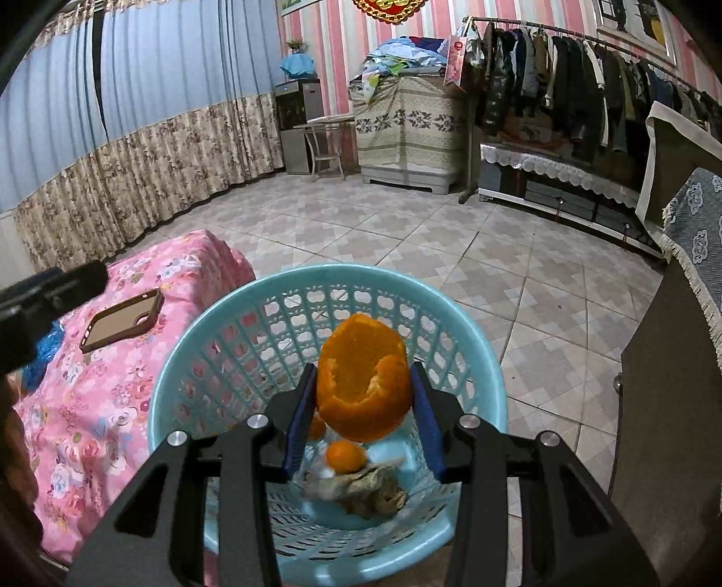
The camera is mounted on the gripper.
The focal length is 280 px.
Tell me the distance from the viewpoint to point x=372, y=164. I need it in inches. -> Estimated at 77.5 in.
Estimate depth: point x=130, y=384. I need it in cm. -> It's roughly 18.6 cm from the lens.
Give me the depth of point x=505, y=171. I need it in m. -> Its depth is about 1.505 m.
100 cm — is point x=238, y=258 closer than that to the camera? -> yes
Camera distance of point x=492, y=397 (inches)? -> It's about 5.6 in away.
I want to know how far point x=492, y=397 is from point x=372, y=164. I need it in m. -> Somewhere around 2.117 m.
